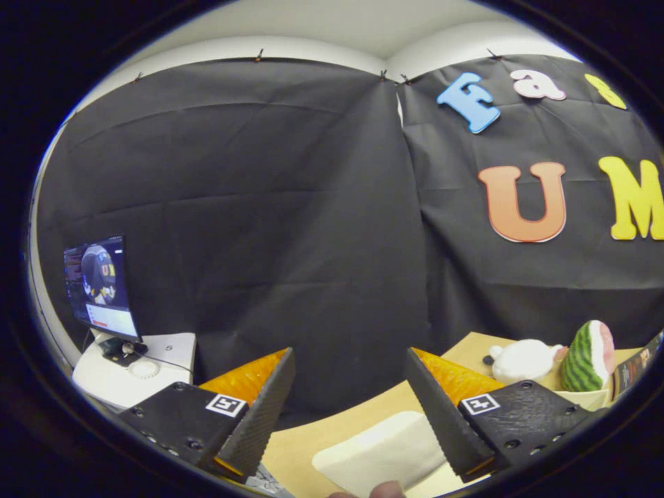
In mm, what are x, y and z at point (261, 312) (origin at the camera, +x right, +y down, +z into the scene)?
(-246, 246, 712)

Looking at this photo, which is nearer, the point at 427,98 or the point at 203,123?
the point at 203,123

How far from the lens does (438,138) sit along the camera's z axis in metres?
0.79

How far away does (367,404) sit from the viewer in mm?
398

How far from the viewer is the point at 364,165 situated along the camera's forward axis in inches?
31.35

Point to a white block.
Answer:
(382, 454)

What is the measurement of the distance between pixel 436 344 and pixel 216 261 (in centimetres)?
98.6

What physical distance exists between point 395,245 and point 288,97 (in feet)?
2.66

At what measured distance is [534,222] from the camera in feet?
1.65

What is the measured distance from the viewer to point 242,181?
0.65 m

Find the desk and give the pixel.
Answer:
(295, 446)

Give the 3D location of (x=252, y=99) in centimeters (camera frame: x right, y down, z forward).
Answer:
(-31.7, -62.9, 59.9)

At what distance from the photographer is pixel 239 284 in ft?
2.27

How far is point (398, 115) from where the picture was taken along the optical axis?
857 mm

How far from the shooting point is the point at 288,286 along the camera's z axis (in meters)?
0.73

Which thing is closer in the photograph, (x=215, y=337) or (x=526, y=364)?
(x=526, y=364)

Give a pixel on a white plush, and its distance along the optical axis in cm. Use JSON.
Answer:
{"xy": [523, 360], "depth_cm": 26.4}

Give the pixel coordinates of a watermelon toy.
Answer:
(589, 365)

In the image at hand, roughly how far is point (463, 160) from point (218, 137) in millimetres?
929

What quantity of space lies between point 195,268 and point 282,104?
2.413ft

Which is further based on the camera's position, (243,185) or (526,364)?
(243,185)

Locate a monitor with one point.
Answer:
(102,288)
